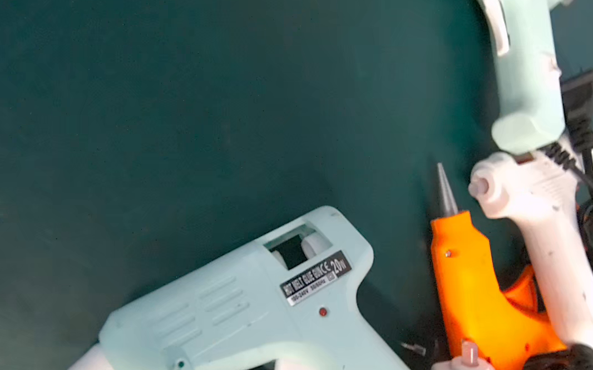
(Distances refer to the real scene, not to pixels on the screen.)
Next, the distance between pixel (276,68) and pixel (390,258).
approximately 9.5 centimeters

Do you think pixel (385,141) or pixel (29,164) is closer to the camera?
pixel (29,164)

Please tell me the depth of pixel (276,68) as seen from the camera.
approximately 16.4 centimeters

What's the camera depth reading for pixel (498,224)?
approximately 19.7 centimeters

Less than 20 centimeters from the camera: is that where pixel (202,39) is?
yes

